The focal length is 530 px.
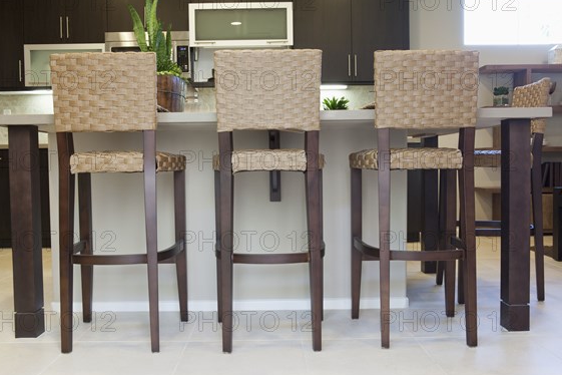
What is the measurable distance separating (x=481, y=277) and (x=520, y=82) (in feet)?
8.38

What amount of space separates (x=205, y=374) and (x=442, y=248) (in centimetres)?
138

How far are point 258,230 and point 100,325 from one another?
806 mm

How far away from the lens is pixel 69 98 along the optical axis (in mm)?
1899

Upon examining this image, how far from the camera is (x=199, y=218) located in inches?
97.2

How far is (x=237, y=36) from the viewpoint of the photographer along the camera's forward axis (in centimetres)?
456

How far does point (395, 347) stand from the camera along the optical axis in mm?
1991

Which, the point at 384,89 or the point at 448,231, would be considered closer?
the point at 384,89

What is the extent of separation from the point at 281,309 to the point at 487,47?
12.7 ft

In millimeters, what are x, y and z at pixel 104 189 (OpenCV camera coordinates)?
(-817, 7, 2458)

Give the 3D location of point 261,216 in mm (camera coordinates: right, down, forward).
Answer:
(-89, 133, 2476)

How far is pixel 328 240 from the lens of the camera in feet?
8.16

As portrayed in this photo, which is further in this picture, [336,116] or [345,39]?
[345,39]

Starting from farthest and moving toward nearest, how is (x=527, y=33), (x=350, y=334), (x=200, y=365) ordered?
(x=527, y=33) > (x=350, y=334) > (x=200, y=365)

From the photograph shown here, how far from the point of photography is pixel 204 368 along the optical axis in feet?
5.87

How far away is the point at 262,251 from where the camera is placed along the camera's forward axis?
2464 mm

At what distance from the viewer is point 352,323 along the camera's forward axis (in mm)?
2290

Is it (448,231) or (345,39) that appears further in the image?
(345,39)

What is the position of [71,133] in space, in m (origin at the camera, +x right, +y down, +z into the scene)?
(-0.85, -0.22, 2.15)

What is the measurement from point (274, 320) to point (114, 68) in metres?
1.24

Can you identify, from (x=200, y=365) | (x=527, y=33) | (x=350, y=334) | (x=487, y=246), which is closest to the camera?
(x=200, y=365)

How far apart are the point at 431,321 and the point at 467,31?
3.78 m

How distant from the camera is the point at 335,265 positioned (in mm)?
2505
